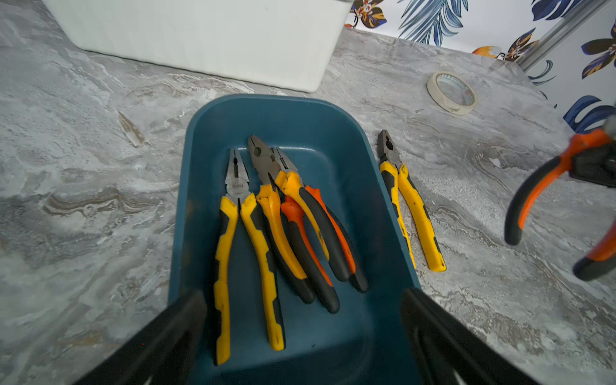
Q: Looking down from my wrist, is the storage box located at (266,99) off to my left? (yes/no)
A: yes
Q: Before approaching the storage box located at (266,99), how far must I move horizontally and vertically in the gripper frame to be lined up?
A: 37 millimetres left; 60 millimetres up
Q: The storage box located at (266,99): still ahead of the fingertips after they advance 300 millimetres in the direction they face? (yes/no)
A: no
